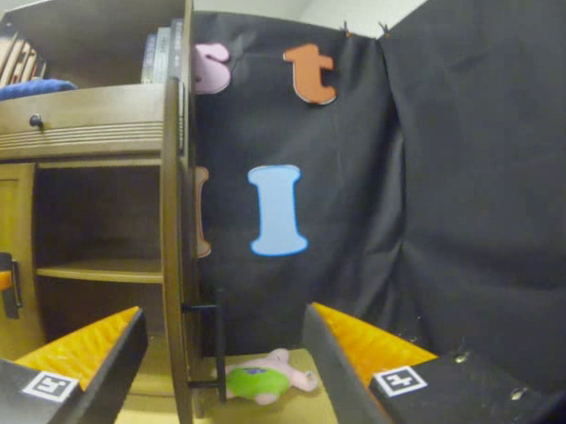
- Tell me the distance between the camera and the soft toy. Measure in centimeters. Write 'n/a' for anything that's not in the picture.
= 54.5
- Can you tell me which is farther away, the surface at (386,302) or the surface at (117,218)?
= surface at (386,302)
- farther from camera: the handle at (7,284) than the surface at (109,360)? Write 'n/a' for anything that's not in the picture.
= Yep.
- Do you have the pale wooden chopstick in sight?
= Nope.
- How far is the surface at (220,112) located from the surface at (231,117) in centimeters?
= 3.6
